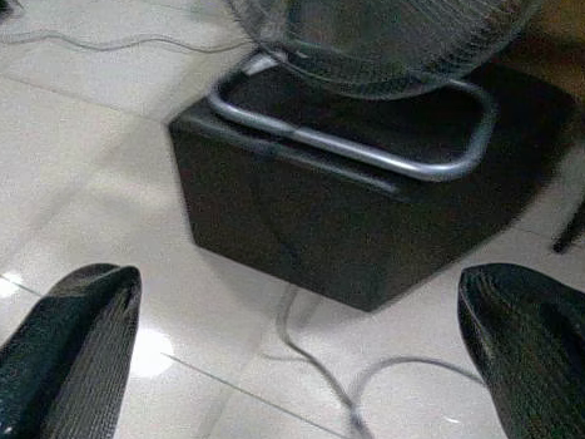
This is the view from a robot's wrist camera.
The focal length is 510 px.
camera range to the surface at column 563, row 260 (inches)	39.4
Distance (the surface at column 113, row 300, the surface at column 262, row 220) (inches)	30.0
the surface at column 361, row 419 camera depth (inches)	31.3
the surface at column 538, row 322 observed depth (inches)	3.1
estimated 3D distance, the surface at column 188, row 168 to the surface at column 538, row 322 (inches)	31.1
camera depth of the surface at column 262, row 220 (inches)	33.1
